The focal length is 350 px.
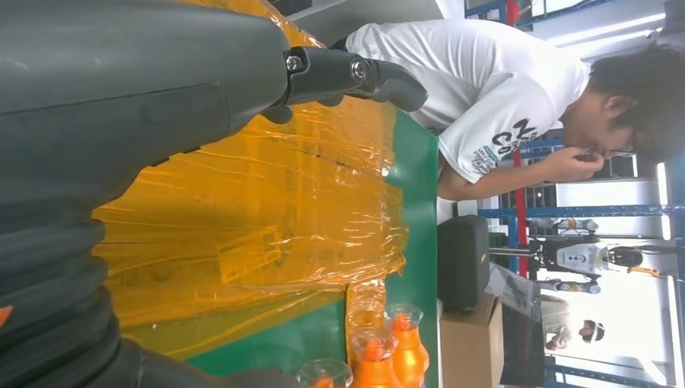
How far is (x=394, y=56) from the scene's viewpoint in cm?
91.1

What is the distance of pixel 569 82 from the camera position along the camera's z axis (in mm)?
749

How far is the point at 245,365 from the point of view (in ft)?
1.04

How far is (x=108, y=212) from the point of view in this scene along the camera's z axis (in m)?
0.22

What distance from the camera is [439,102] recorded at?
0.89 metres
